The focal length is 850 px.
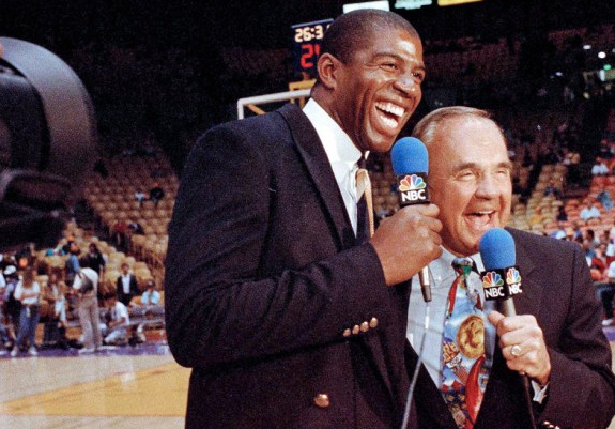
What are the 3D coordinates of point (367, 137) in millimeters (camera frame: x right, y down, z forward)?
(116, -149, 1644)

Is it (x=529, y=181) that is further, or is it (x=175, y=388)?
(x=529, y=181)

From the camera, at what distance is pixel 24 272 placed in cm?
1291

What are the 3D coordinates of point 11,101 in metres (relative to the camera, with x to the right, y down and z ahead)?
(-0.30, -0.12, 0.88)

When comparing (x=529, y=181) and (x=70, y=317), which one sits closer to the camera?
(x=70, y=317)

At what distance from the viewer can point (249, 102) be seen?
816 centimetres

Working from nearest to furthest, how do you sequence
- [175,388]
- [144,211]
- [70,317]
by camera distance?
[175,388] → [70,317] → [144,211]

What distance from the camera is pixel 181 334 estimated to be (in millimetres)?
1420

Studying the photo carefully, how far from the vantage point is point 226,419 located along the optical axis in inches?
58.0

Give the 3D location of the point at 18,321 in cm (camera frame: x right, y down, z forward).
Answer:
(-467, 173, 1382)

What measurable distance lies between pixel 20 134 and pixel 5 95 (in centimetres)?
4

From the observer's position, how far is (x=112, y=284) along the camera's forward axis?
1469cm

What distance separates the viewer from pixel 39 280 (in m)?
14.6

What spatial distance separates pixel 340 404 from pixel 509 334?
331 mm

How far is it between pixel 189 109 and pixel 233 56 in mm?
2269

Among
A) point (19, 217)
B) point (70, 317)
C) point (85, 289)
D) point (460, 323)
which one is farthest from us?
point (70, 317)

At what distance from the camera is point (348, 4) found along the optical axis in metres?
17.5

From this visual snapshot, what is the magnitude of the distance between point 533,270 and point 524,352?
35 centimetres

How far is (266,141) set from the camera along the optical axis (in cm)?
154

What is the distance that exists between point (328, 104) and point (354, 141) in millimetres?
92

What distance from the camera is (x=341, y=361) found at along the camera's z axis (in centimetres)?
148

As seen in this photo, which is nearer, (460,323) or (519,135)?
(460,323)

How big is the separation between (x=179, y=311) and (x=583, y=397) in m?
0.84
